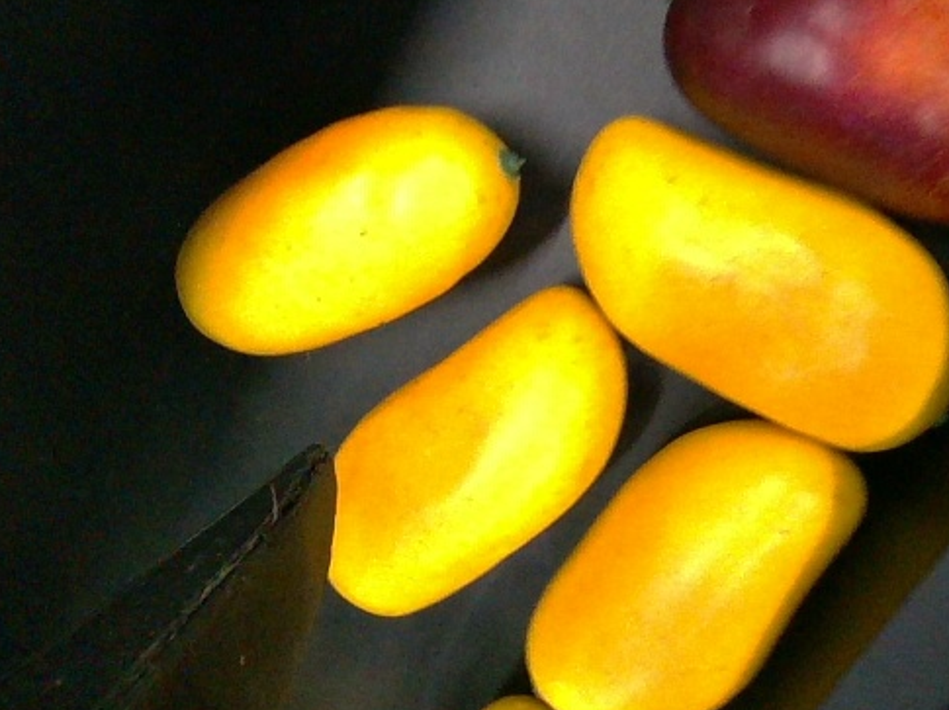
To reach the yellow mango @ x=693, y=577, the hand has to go right.
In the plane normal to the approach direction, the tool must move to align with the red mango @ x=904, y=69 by 6.2 centimeters to the right and 2.8 centimeters up.
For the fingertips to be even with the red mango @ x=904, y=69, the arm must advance 10.2 centimeters.
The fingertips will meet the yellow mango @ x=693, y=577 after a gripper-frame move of 2.0 centimeters to the right, 10.6 centimeters down and 7.5 centimeters forward.
